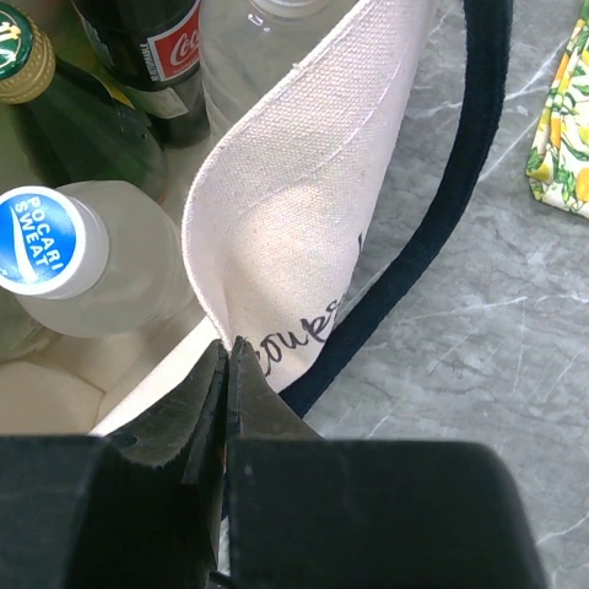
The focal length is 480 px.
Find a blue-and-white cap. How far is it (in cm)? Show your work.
Location: (43, 244)
Edges: (32, 296), (53, 190)
Size in the image = sqrt((53 - 32)**2 + (296 - 190)**2) = 108 px
True size ~ 2.9 cm
Distance from the camera = focal length * true size / size in the image = 480 * 2.9 / 108 = 12.9 cm
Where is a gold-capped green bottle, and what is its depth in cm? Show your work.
Location: (81, 129)
Edges: (24, 146), (91, 75)
Size in the image = sqrt((91 - 24)**2 + (146 - 75)**2) = 98 px
True size ~ 4.3 cm
Distance from the camera = focal length * true size / size in the image = 480 * 4.3 / 98 = 21.1 cm
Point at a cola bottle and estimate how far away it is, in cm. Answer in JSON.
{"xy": [144, 39], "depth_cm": 19.5}
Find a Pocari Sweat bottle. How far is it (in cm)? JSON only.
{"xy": [86, 252], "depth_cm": 13.0}
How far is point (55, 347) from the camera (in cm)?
32.3
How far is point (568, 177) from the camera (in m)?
0.317
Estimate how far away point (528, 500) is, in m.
0.342
